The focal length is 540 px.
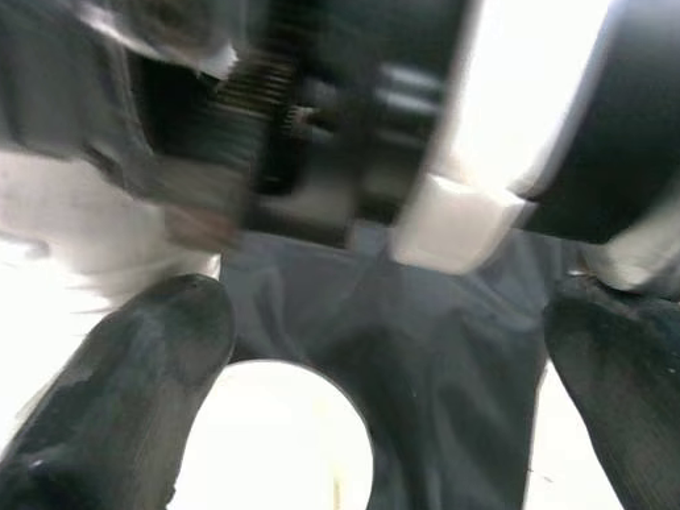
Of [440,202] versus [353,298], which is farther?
[353,298]

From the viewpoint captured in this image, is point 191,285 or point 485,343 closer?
point 191,285

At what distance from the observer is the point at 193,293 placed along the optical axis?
0.292ft

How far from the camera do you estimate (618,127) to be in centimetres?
6.1

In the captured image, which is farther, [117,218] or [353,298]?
[353,298]

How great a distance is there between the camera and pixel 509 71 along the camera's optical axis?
5.6cm

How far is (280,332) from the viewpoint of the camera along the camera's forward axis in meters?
0.24

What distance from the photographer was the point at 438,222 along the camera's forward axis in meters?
0.07

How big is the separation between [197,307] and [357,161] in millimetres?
39

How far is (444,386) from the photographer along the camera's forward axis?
0.25m

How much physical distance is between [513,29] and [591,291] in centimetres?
4.8

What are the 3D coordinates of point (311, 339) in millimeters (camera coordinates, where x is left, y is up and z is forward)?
(13, -38, 242)

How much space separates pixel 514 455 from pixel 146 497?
0.21 m

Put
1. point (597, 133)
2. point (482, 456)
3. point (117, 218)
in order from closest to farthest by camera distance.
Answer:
1. point (597, 133)
2. point (117, 218)
3. point (482, 456)

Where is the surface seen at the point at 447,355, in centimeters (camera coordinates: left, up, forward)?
(-5.2, -4.9, 25.8)

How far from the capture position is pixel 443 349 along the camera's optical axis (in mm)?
259

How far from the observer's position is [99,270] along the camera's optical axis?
0.09 m

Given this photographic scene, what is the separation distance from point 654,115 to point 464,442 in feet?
0.66

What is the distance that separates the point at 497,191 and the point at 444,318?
0.21 m

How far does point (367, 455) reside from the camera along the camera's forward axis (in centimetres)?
18.6

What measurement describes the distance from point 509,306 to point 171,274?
22.0 cm

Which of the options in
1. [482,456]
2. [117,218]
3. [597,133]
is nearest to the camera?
[597,133]

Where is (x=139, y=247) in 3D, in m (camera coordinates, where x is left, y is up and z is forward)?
(0.032, 0.001, 0.087)
